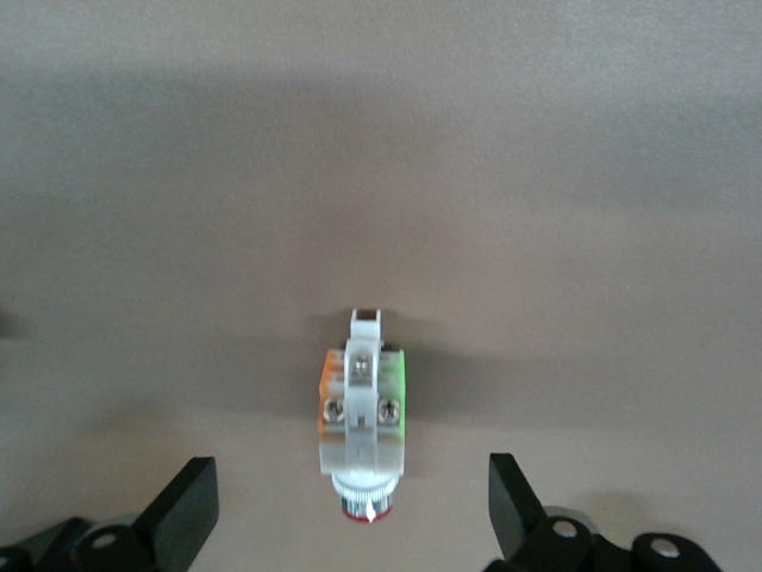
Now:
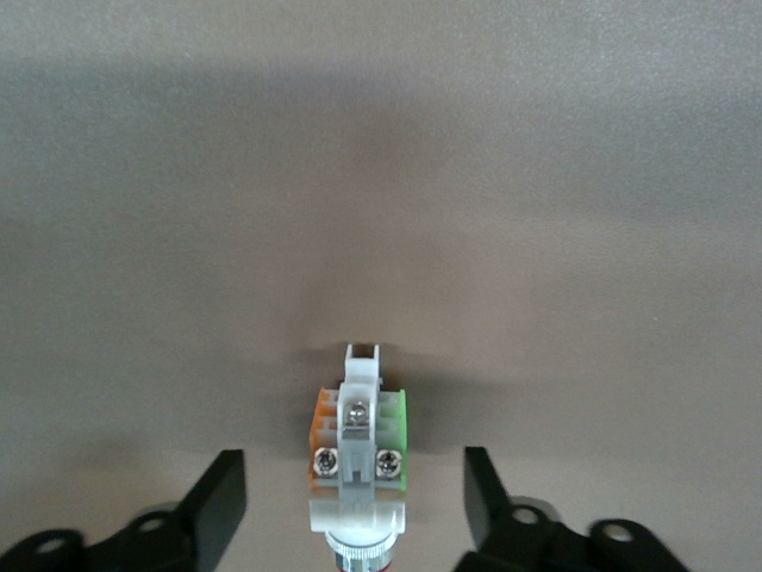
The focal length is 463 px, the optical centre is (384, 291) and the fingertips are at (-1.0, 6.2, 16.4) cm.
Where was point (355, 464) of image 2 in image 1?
[360, 411]
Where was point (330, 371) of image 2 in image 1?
[337, 334]
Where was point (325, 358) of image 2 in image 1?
[332, 323]
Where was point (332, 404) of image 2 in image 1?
[339, 362]
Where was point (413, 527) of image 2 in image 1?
[413, 481]
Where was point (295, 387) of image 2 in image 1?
[305, 349]
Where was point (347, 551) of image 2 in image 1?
[351, 494]
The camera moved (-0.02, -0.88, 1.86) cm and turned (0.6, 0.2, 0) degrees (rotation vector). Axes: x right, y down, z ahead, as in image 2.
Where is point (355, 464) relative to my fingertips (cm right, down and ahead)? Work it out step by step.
Same point in image 1: (360, 411)
Lens distortion: small
With the camera's turn undone = (360, 411) rotated by (-0.6, -0.2, 0) degrees = (358, 416)
Parallax in y = 416 − 464 = -48 px
Pixels from centre = 416 − 291 = 125 px
Depth = (focal length × move down − pixels from centre × move ahead) ÷ parallax = (463 × (-0.88) − 125 × 1.86) ÷ (-48) = (-407.44 − 232.5) ÷ (-48) = -639.94 ÷ (-48) = 13.3 cm
Right of the camera = (x − centre x) × depth ÷ focal length = (355 − 384) × 13.3 ÷ 463 = -0.8 cm
Down from the camera = (y − centre y) × depth ÷ focal length = (464 − 291) × 13.3 ÷ 463 = 5.0 cm
From the fingertips = (right, down, depth) − fingertips = (-0.8, 5.0, 13.3) − (-1.0, 6.2, 16.4) = (0.2, -1.2, -3.1) cm
Between the fingers? maybe
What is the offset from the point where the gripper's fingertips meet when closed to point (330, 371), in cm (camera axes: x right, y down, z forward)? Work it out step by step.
Same point in image 1: (337, 334)
Lens distortion: small
With the camera's turn undone = (337, 334) rotated by (-0.6, -0.2, 0) degrees = (335, 339)
Parallax in y = 339 − 371 = -32 px
Pixels from centre = 339 − 291 = 48 px
Depth = (focal length × move down − pixels from centre × move ahead) ÷ parallax = (463 × (-0.88) − 48 × 1.86) ÷ (-32) = (-407.44 − 89.28) ÷ (-32) = -496.72 ÷ (-32) = 15.5 cm
Right of the camera = (x − centre x) × depth ÷ focal length = (330 − 384) × 15.5 ÷ 463 = -1.8 cm
Down from the camera = (y − centre y) × depth ÷ focal length = (371 − 291) × 15.5 ÷ 463 = 2.7 cm
From the fingertips = (right, down, depth) − fingertips = (-1.8, 2.7, 15.5) − (-1.0, 6.2, 16.4) = (-0.8, -3.5, -0.9) cm
Between the fingers? no
